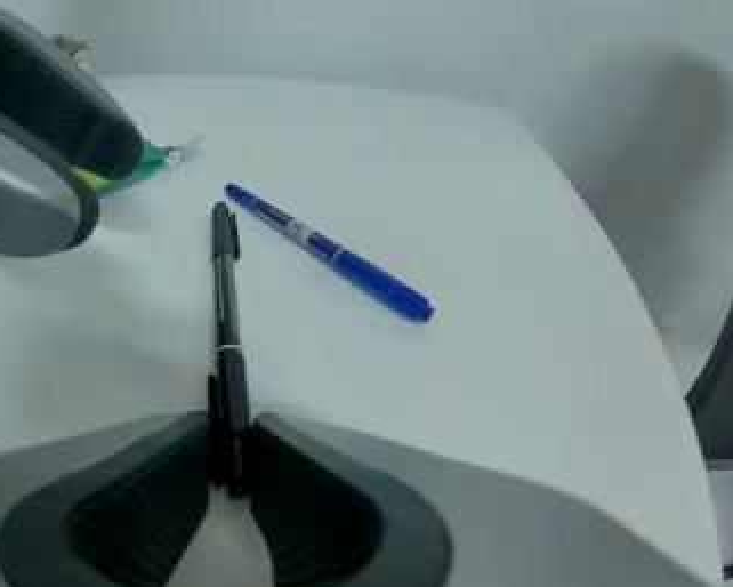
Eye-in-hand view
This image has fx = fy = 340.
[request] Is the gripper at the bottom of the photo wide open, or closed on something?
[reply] Closed on a black pen
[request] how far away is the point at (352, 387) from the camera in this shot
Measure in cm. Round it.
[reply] 13 cm.
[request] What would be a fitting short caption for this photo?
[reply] Robot gripper and pens on a white table
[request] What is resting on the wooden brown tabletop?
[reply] The tabletop is white, not brown; pens are on it
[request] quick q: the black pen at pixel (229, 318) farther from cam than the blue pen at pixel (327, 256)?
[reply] Nope.
